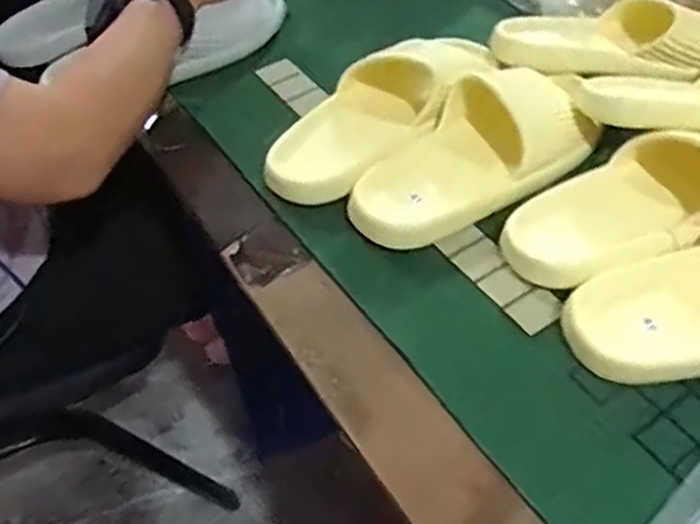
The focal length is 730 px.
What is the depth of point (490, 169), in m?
0.573
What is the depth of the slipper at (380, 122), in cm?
65.3
